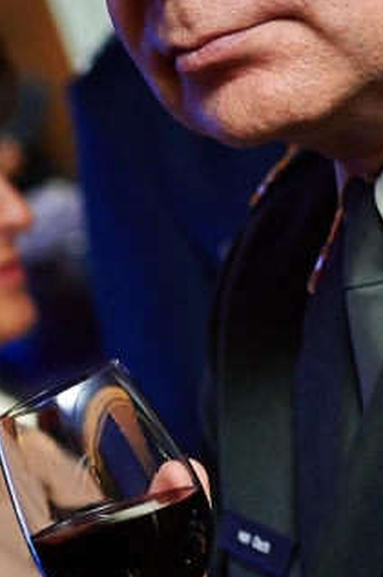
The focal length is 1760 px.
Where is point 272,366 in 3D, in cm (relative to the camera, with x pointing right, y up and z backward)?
(9, -9, -199)

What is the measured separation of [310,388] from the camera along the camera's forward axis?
6.17ft

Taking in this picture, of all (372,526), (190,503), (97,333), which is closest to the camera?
(190,503)

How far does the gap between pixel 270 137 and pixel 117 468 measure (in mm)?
503

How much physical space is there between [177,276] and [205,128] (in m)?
1.21

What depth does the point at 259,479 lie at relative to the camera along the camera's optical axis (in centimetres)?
193

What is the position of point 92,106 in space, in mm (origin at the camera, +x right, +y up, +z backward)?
(-169, 308, -2974)

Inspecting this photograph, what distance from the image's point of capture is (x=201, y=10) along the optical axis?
5.56ft

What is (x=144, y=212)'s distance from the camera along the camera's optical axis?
9.72ft

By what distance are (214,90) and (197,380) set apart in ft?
4.33

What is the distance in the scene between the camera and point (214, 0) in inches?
66.6

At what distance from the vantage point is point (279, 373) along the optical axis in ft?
6.49

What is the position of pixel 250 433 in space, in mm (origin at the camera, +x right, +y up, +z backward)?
(66, -161, -1958)

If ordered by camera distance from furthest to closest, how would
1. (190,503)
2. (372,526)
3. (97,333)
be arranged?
(97,333) → (372,526) → (190,503)

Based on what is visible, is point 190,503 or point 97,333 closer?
point 190,503

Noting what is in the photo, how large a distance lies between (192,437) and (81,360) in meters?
1.80

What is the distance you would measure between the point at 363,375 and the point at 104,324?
1.32m

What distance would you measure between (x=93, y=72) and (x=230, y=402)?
1.10 metres

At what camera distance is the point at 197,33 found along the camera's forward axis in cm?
170

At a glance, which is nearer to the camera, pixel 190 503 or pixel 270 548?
pixel 190 503

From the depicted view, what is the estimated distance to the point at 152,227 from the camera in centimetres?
296

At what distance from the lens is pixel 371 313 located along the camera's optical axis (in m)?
1.80
